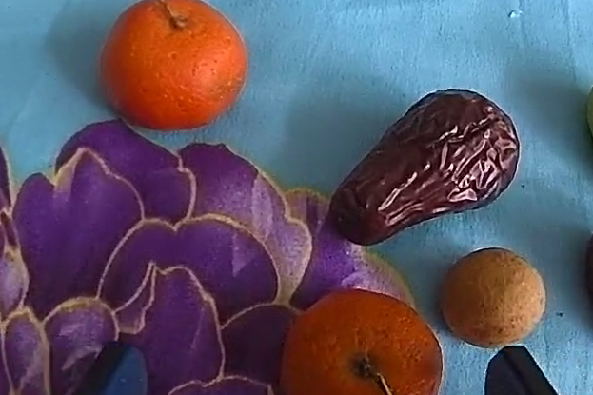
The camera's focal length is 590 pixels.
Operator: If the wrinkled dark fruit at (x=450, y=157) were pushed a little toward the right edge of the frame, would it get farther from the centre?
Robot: yes
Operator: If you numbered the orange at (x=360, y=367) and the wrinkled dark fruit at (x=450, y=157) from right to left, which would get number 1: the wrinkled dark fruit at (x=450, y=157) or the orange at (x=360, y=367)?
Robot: the wrinkled dark fruit
